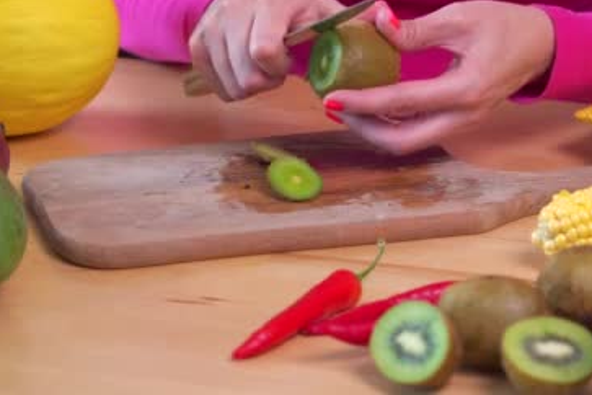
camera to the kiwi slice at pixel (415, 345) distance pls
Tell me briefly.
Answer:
127 centimetres from the camera.
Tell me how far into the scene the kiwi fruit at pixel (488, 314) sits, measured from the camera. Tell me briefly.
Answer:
It's roughly 128 centimetres from the lens.
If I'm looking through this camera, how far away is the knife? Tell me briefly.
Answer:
It's 167 centimetres away.
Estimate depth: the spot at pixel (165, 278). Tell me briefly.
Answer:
145 centimetres or so.
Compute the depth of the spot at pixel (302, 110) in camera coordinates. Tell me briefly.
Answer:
Around 187 centimetres.
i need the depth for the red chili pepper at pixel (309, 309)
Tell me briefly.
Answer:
135 centimetres, roughly.
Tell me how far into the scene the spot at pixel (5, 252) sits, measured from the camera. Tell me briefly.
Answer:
137 centimetres, roughly.
